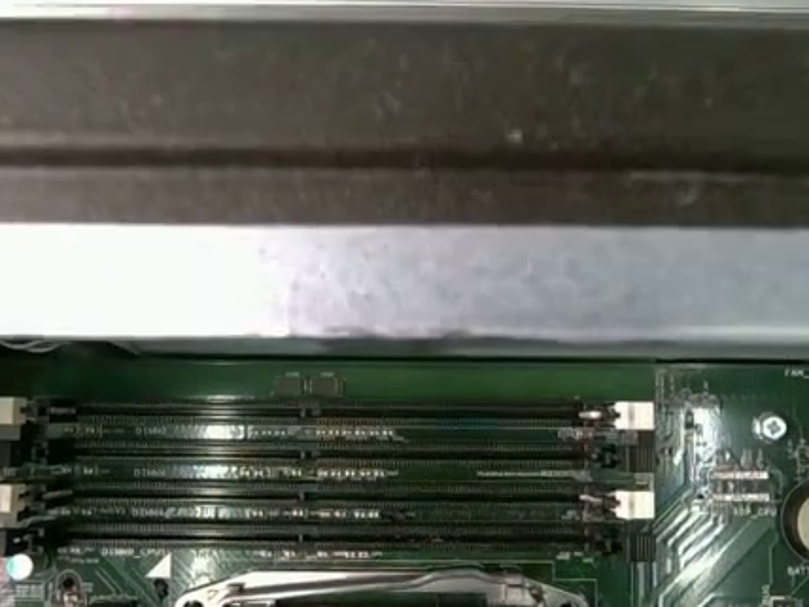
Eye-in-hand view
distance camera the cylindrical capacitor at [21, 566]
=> about 0.179 m
